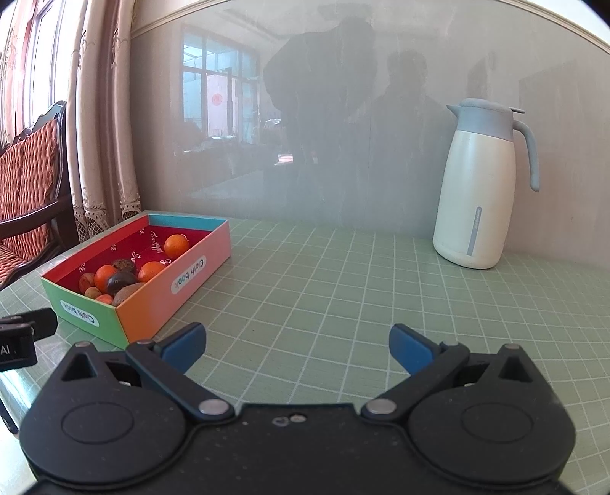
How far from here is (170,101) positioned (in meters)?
0.586

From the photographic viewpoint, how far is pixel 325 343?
0.885ft

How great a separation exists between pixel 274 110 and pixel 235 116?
9.4cm

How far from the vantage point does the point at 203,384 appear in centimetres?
21.7

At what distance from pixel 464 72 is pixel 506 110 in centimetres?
14.4

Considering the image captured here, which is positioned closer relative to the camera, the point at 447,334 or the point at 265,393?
the point at 265,393

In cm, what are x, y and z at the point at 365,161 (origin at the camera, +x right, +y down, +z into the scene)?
(12.7, -18.6, 51.4)

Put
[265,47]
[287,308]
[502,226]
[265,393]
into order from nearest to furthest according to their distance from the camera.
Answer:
[265,393]
[287,308]
[502,226]
[265,47]

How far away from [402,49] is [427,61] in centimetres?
5.3

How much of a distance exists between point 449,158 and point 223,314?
0.403 m

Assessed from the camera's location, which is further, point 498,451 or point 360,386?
point 360,386

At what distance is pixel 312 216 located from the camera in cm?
59.3

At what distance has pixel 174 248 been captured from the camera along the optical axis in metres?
0.404

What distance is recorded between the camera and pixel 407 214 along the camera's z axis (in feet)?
1.721

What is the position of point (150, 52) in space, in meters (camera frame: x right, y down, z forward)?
(-0.406, -0.562, 0.542)

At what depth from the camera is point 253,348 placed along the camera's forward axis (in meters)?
0.262

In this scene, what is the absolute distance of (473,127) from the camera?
33.5 cm

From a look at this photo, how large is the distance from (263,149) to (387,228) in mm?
306

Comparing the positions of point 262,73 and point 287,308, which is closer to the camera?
point 287,308

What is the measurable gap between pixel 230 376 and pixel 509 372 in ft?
0.706

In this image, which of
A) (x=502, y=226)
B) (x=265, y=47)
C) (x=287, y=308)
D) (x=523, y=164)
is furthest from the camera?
(x=265, y=47)

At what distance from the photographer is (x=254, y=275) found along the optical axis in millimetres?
389

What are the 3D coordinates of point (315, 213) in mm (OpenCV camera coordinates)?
(34, -94, 588)
